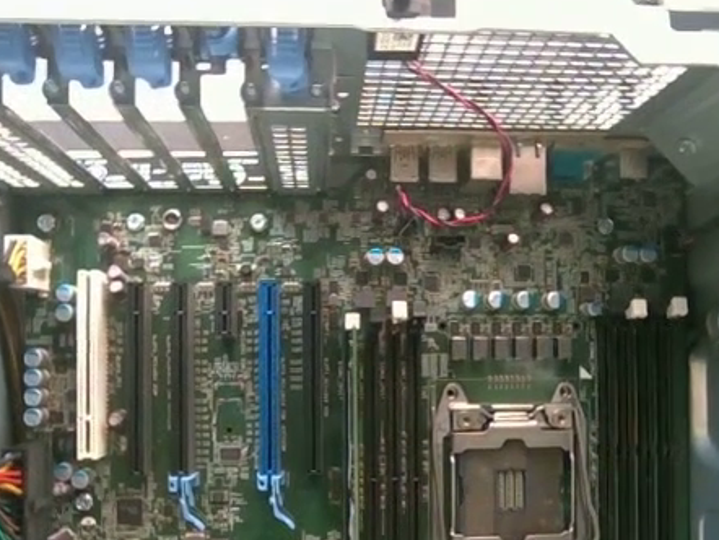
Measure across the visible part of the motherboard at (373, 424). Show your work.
Actual span ≈ 31.2 cm
Endpoints: (49, 434), (682, 416)
Apparent span = √((682 - 49)² + (434 - 416)²) = 633 px
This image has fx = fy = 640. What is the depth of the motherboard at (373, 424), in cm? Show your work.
Distance = focal length · actual span / apparent span = 640 · 31.2 / 633 = 31.5 cm
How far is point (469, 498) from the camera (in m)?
0.313
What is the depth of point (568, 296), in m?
0.320
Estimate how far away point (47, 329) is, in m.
0.306
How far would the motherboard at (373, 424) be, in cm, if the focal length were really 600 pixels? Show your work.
Distance = focal length · actual span / apparent span = 600 · 31.2 / 633 = 29.6 cm
